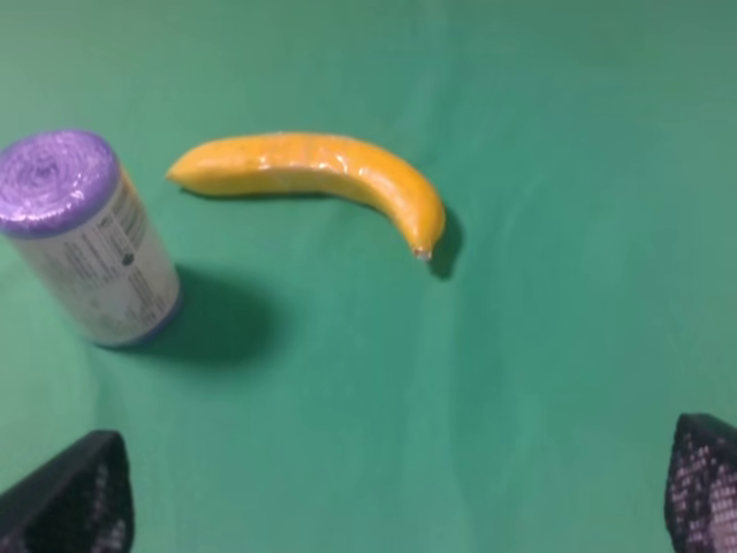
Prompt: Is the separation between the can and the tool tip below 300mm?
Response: Yes

